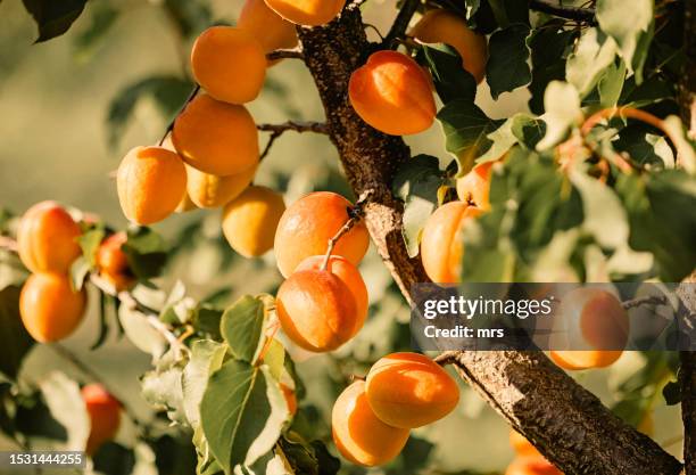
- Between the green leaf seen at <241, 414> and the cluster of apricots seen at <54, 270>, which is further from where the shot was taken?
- the cluster of apricots
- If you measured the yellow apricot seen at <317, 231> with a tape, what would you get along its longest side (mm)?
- about 44 millimeters
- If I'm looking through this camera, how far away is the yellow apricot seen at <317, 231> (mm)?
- about 717 millimeters
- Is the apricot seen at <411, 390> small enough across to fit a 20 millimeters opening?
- no
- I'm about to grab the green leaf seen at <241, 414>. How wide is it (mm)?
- about 51 millimeters
